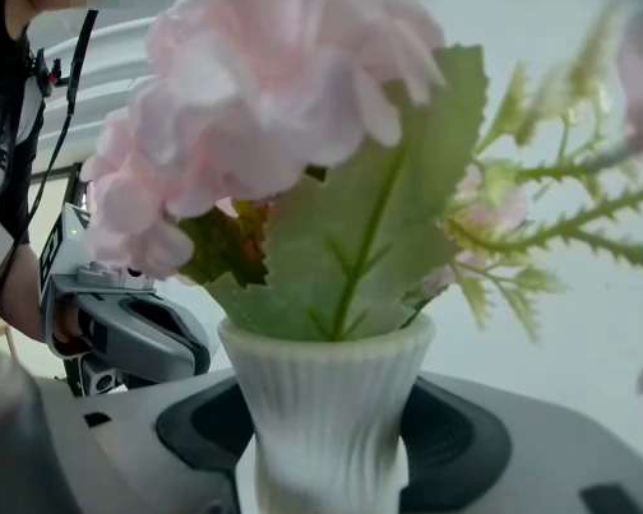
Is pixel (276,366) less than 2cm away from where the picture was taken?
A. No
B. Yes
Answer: A
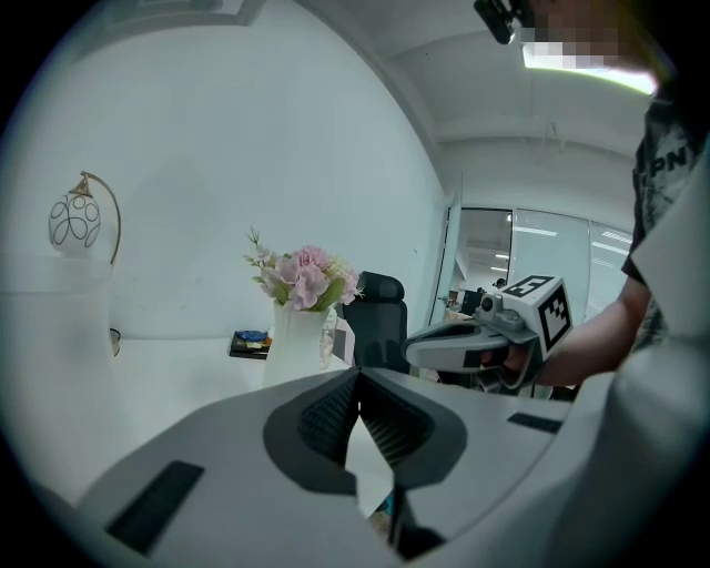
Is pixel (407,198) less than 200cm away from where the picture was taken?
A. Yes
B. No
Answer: A
